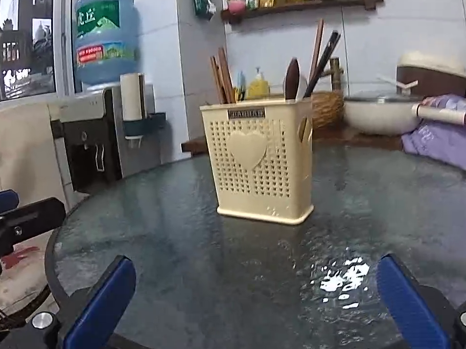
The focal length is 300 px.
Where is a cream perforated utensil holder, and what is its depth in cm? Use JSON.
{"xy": [260, 163], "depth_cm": 38.0}
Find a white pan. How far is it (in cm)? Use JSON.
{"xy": [377, 115], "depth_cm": 87.1}
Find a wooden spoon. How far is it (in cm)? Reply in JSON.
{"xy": [292, 80], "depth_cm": 34.2}
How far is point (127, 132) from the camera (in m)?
1.027
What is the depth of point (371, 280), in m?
0.253
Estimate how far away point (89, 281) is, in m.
0.276
